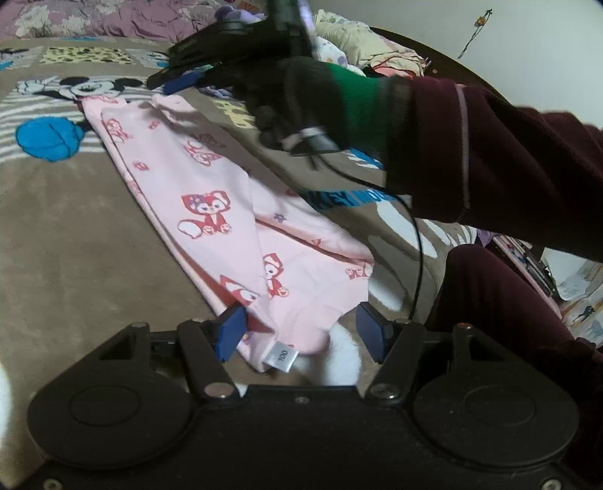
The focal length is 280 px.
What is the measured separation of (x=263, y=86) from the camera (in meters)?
0.21

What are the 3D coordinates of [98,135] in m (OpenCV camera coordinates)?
(-0.205, -0.108, 0.212)

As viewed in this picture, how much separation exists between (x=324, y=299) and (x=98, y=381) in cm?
16.5

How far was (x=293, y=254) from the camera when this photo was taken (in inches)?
8.62

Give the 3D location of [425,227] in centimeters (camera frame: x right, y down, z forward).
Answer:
(21.0, -2.6, 45.0)

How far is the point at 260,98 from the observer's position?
0.725 feet

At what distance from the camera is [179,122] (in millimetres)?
290

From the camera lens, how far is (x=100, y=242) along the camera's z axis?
0.442 ft

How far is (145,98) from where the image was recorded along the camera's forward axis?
12.82 inches

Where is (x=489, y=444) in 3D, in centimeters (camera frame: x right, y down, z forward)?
(3.7, 4.0, 3.5)

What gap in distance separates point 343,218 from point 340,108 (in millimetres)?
138

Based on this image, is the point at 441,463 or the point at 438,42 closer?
the point at 441,463

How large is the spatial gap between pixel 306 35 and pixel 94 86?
1.165 ft

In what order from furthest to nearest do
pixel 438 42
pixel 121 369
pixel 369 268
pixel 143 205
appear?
pixel 438 42, pixel 369 268, pixel 143 205, pixel 121 369

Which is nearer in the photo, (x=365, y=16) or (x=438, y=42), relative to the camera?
(x=438, y=42)

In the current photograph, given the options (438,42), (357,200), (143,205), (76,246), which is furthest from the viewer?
(438,42)

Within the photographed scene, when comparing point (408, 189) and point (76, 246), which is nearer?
point (76, 246)

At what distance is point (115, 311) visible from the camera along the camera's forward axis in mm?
112

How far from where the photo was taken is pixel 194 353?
0.244 ft

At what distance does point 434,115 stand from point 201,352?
0.694 feet

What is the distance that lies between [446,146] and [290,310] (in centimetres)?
16.4

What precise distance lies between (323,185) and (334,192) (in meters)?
0.02

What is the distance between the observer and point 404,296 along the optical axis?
27.0 centimetres
